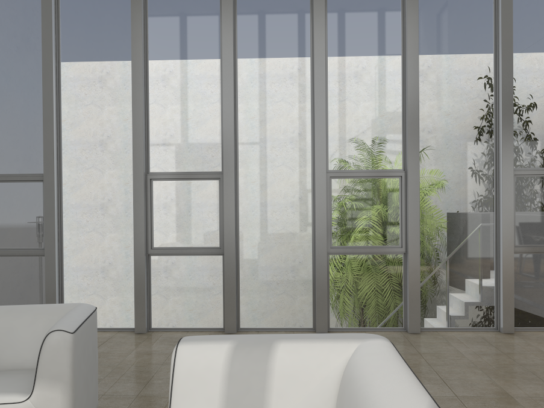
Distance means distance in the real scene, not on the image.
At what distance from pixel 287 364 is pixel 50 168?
407 centimetres

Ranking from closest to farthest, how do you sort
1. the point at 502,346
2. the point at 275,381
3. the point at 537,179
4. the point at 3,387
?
the point at 275,381 < the point at 3,387 < the point at 502,346 < the point at 537,179

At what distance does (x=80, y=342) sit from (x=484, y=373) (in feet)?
9.65

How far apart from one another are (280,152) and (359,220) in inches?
41.6

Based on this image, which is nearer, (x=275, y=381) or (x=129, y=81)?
(x=275, y=381)

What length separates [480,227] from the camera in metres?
5.37

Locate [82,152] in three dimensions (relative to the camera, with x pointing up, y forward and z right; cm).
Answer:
(53, 550, -195)

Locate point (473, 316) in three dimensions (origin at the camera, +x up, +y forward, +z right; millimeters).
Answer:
(-1127, 5370, 2023)

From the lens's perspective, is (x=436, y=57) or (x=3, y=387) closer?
(x=3, y=387)

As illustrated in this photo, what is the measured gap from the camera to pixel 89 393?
2.90m

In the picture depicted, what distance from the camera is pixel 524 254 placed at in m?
5.35

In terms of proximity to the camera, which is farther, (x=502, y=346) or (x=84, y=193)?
(x=84, y=193)

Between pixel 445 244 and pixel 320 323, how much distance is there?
148 centimetres

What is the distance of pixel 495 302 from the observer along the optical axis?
17.6ft

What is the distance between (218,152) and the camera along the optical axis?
5455mm

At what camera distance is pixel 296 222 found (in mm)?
5429

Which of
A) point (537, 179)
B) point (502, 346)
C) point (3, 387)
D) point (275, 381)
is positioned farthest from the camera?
point (537, 179)

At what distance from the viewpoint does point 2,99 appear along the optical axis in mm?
5529

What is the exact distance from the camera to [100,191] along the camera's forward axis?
18.0 feet

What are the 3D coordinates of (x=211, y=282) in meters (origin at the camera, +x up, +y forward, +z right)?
(-0.81, 5.46, -0.62)

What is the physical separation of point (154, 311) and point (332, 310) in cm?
183

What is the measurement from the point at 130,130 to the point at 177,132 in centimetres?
49

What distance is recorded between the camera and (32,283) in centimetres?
552
